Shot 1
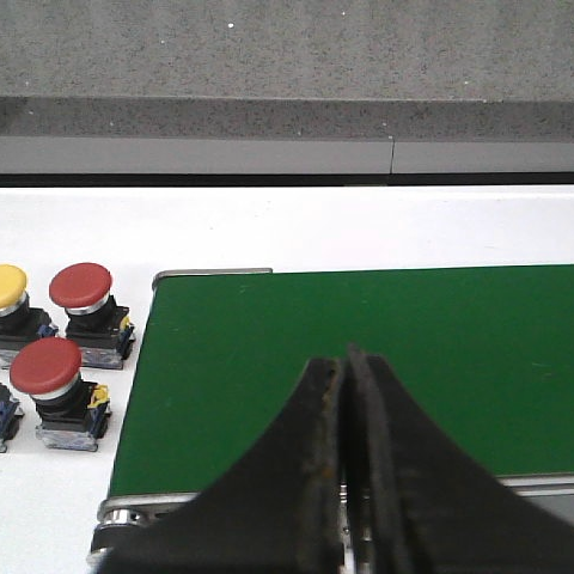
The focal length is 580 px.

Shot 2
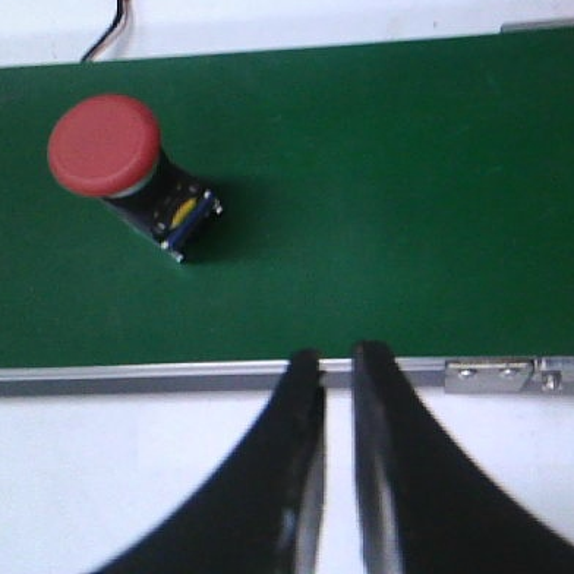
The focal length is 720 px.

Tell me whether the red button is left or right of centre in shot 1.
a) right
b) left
b)
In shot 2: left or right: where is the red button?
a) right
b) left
b)
